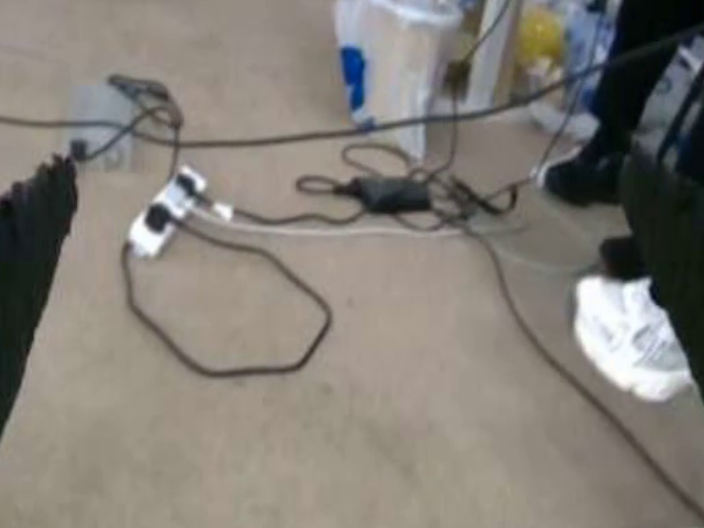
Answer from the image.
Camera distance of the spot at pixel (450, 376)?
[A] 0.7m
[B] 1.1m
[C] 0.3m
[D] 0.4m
[B]
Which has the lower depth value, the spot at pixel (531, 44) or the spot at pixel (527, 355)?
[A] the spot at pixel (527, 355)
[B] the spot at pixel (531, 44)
[A]
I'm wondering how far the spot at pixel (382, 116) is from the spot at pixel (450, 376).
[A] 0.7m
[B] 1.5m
[A]
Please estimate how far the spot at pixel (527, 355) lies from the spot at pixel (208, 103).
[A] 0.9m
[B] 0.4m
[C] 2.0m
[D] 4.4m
[A]
